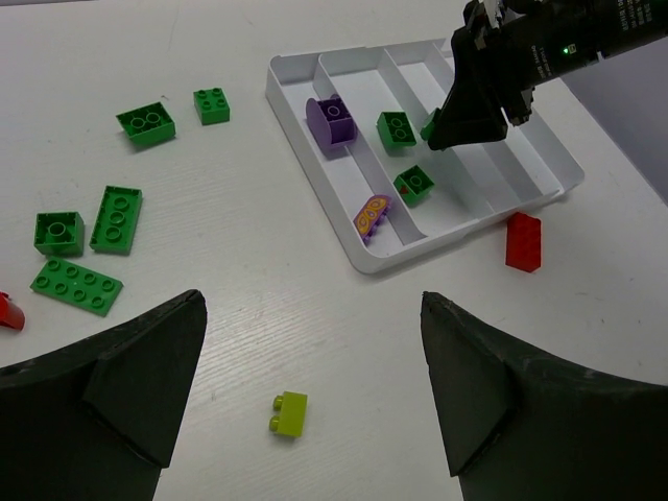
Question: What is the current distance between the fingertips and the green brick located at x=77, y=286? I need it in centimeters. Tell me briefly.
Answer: Something like 28.3 cm.

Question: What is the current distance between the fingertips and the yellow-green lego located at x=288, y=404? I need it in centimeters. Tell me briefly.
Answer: Something like 20.1 cm.

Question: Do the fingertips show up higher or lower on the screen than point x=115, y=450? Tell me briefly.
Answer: In the 2D image, the fingertips appear higher than point x=115, y=450.

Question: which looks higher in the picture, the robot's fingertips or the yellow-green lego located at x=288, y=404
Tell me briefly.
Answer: In the picture, the robot's fingertips appear higher than the yellow-green lego located at x=288, y=404.

